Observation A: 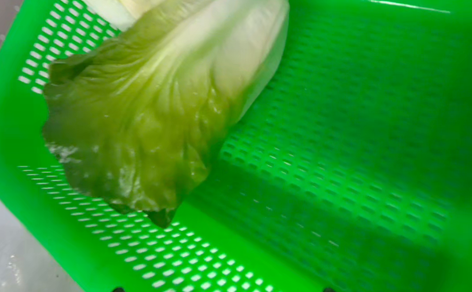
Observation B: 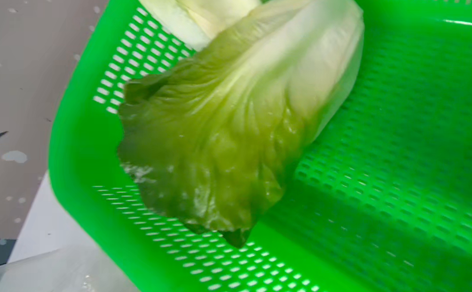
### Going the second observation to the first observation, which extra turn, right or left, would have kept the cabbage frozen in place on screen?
Left.

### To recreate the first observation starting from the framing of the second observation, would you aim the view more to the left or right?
Right.

